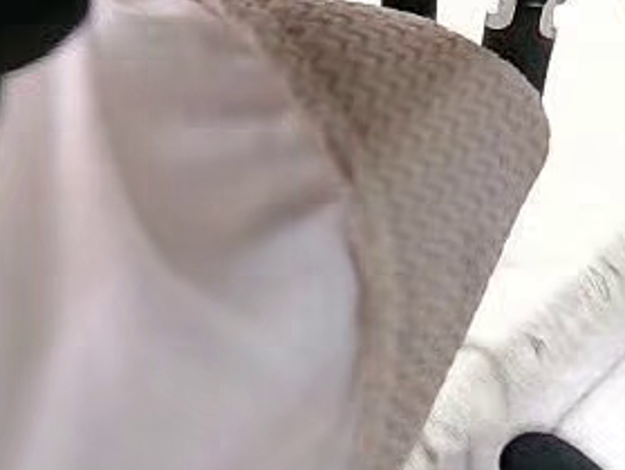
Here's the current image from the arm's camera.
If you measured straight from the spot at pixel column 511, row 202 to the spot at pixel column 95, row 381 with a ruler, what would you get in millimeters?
Estimated: 72 mm.
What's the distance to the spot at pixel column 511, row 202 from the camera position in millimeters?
Around 119 mm.
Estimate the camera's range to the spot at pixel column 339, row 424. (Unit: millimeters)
Approximately 106 mm.
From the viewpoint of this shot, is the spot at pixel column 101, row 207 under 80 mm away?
no
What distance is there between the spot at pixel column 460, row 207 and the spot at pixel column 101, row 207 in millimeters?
Somewhere around 56 mm.
